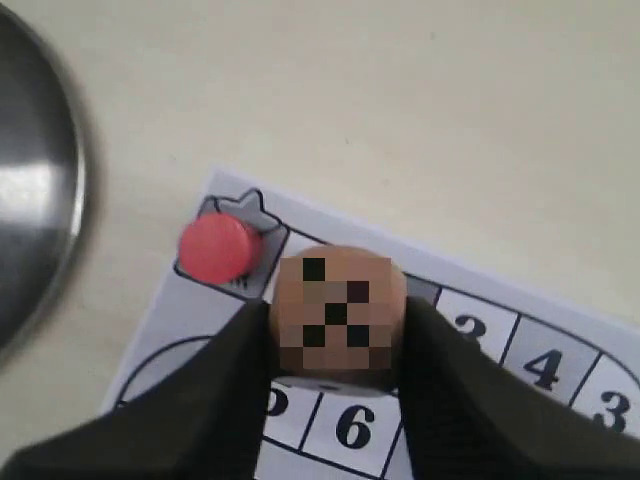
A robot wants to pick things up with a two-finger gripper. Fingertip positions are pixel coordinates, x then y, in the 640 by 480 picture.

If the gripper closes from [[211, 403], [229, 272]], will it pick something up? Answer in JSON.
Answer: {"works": false, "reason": "finger_hits_object"}

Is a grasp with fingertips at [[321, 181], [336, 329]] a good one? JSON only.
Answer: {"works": false, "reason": "misses"}

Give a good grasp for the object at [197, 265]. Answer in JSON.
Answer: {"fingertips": [[204, 301], [248, 204]]}

